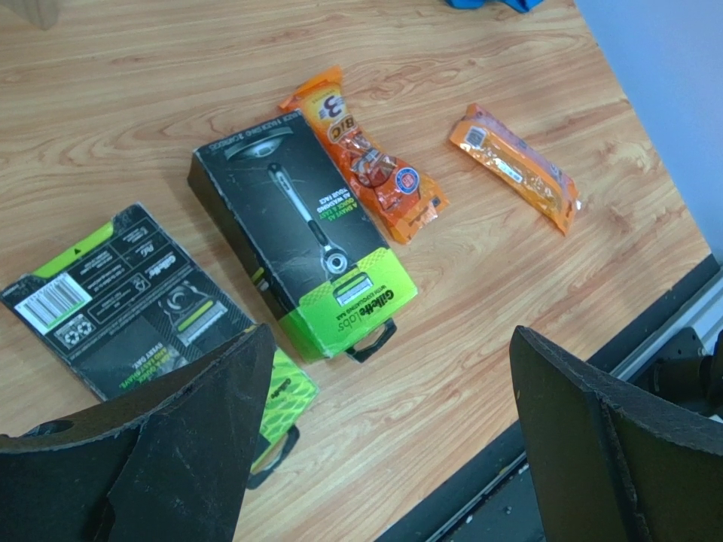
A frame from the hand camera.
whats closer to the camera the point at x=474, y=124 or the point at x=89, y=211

the point at x=89, y=211

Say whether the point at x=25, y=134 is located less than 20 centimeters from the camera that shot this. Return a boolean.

false

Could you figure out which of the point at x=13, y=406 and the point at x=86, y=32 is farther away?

the point at x=86, y=32

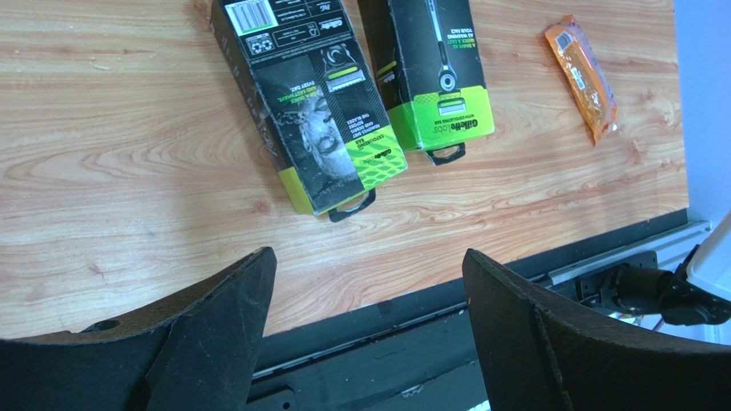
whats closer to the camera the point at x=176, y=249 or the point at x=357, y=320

the point at x=176, y=249

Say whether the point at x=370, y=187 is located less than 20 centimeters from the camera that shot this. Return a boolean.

false

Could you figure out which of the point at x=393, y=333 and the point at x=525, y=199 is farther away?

the point at x=525, y=199

